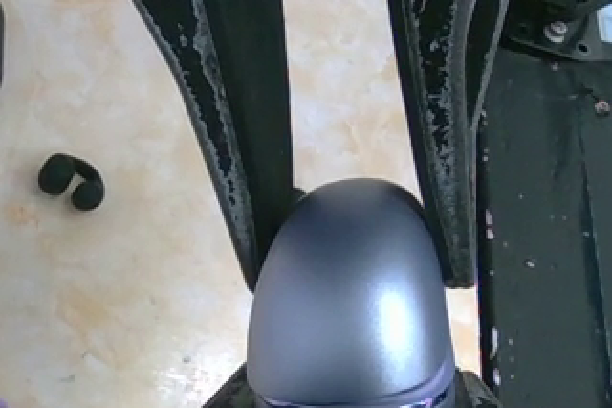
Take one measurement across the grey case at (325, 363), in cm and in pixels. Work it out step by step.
Real size ~ 2.8 cm
Edges: (248, 374), (451, 347)
Apparent size = sqrt((451 - 248)**2 + (374 - 347)**2) = 205 px
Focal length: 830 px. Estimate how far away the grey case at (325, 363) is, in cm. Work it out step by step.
Depth = focal length * real size / apparent size = 830 * 2.8 / 205 = 11.3 cm
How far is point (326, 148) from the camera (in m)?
0.403
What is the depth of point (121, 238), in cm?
34.4
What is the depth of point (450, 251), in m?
0.127
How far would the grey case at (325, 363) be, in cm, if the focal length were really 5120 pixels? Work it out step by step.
Depth = focal length * real size / apparent size = 5120 * 2.8 / 205 = 69.9 cm
